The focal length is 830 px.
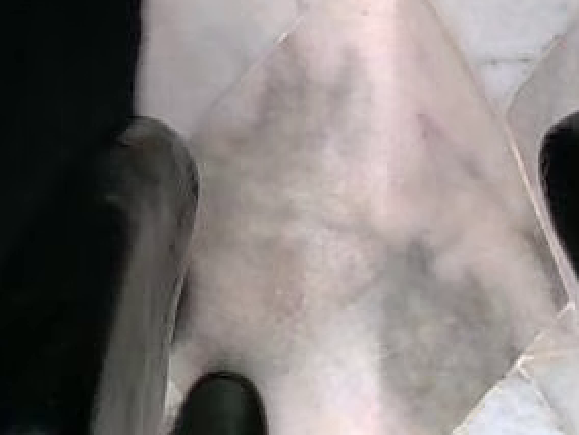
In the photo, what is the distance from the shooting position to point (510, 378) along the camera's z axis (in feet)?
2.185

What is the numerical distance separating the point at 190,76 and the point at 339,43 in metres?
0.127

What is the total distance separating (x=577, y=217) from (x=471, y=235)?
23.13 inches

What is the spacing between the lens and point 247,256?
26.26 inches

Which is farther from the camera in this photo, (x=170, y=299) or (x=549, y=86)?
(x=549, y=86)

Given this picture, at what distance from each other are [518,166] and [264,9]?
24.5 centimetres

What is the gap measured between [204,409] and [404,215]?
21.7cm

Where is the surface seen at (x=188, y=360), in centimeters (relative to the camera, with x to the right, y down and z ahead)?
(-8.1, 11.2, 66.2)

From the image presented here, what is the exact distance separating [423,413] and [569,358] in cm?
12.3

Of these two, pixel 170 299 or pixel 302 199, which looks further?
pixel 302 199

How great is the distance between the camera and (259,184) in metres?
0.670

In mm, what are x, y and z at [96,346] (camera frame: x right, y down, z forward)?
(-14, 9, 61)

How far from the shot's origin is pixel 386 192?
0.672 m

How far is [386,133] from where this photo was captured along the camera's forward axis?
2.215ft

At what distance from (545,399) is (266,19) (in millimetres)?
375

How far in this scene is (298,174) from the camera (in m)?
0.671

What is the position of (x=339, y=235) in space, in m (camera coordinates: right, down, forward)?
(0.039, 0.014, 0.669)

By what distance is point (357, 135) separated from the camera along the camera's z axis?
674 millimetres

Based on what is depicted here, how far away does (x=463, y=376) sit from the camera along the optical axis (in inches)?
26.19

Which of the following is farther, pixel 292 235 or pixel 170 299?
pixel 292 235

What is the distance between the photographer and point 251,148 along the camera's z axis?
26.46 inches
